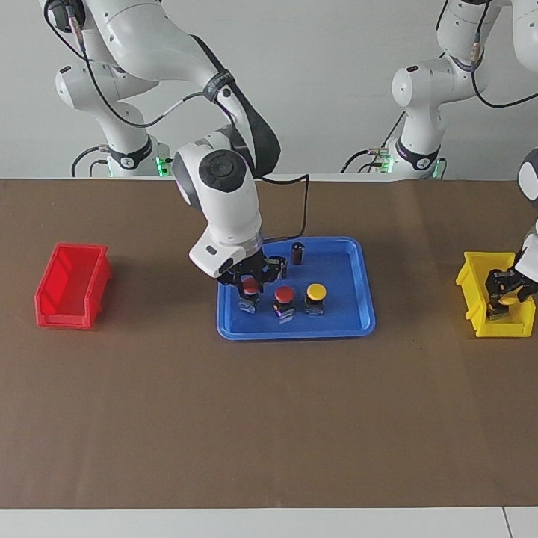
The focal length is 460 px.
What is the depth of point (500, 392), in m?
0.906
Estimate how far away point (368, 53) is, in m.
1.617
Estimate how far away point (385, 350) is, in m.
0.962
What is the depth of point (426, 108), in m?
1.146
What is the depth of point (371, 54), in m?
1.620
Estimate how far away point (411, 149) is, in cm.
129.1
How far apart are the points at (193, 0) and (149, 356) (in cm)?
115.4
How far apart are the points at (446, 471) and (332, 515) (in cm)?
22.1
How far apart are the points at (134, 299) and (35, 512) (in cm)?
43.2
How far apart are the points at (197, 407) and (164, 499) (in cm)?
16.5
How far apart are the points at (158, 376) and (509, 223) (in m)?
0.930
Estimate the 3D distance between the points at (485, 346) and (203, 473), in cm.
62.2
